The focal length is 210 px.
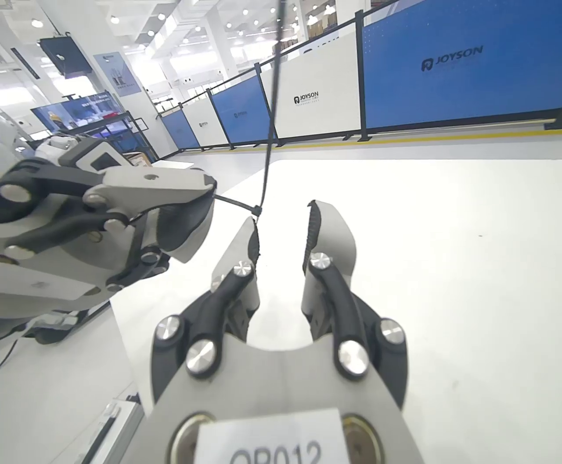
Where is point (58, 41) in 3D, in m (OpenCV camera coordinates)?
(-4.048, -3.205, 3.419)

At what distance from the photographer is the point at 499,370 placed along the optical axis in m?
0.148

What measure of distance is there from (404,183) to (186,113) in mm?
4575

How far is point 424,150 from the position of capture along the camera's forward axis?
1692 mm

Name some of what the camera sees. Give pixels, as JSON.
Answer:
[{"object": "black zip tie", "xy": [269, 131]}]

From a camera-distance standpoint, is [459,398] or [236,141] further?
[236,141]

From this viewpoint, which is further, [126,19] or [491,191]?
[126,19]

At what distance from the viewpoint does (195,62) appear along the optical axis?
17.020 feet

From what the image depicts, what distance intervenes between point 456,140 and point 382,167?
1804mm

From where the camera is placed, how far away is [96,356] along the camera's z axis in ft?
3.518

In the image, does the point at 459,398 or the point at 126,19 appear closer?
the point at 459,398

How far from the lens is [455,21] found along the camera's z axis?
1.457m

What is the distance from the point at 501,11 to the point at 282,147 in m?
2.198

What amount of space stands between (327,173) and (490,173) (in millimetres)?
292

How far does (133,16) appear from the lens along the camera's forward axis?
13.648 feet

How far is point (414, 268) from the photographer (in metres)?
0.233

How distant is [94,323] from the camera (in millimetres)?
1258

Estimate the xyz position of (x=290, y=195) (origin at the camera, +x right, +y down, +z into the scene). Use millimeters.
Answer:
(17, -61, 463)
